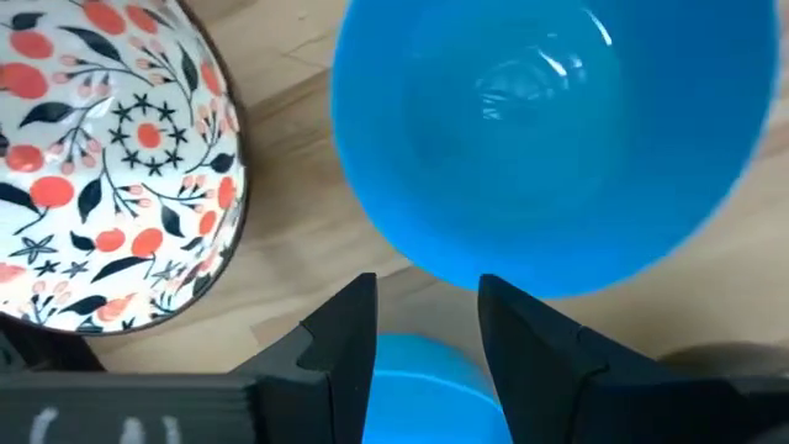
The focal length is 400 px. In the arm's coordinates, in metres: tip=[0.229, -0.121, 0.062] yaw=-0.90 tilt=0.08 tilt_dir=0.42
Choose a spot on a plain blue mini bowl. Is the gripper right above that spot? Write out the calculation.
Plain blue mini bowl: pixel (419, 389)
Spot straight below the gripper: (425, 261)
Error right in the picture ≈ 0.002 m
Error up in the picture ≈ -0.079 m
Picture right, in the arm's axes = (cos(yaw), sin(yaw)) = (cos(-0.90), sin(-0.90)) = (0.622, -0.783)
Picture up, in the arm's axes = (-sin(yaw), cos(yaw)) = (0.783, 0.622)
Move = error right * picture right + error up * picture up = 0.002 * (0.622, -0.783) + (-0.079) * (0.783, 0.622) = (-0.061, -0.051) m
Goal = tip + move = (0.229, -0.121) + (-0.061, -0.051) = (0.168, -0.172) m
Distance to move = sqrt((-0.061)^2 + (-0.051)^2) = 0.080 m
Lined up (within 0.02 m)? 0.080 >= 0.02, so no
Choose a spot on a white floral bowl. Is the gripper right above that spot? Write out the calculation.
White floral bowl: pixel (111, 160)
Spot straight below the gripper: (425, 261)
Error right in the picture ≈ -0.125 m
Error up in the picture ≈ 0.031 m
Picture right, in the arm's axes = (cos(yaw), sin(yaw)) = (cos(-0.90), sin(-0.90)) = (0.622, -0.783)
Picture up, in the arm's axes = (-sin(yaw), cos(yaw)) = (0.783, 0.622)
Move = error right * picture right + error up * picture up = -0.125 * (0.622, -0.783) + 0.031 * (0.783, 0.622) = (-0.053, 0.117) m
Goal = tip + move = (0.229, -0.121) + (-0.053, 0.117) = (0.176, -0.004) m
Distance to move = sqrt((-0.053)^2 + 0.117^2) = 0.128 m
Lined up (within 0.02 m)? 0.128 >= 0.02, so no
